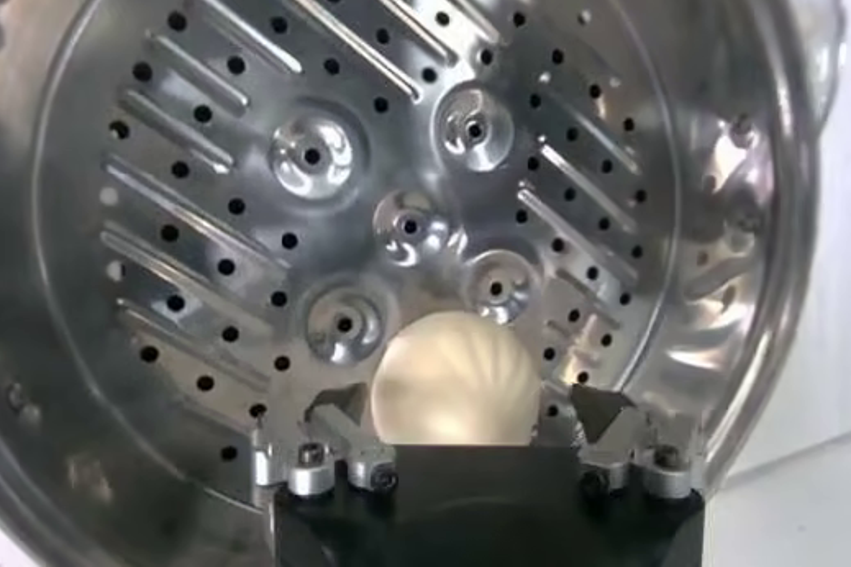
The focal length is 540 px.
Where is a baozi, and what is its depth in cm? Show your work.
Position in the image: (455, 382)
Edges: (374, 378), (536, 378)
Apparent size = 536 - 374 = 162 px
Actual size ≈ 7.4 cm
Depth = focal length · actual size / apparent size = 540 · 7.4 / 162 = 24.7 cm
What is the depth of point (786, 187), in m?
0.214
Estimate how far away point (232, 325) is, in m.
0.222
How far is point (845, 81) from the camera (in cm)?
48.1
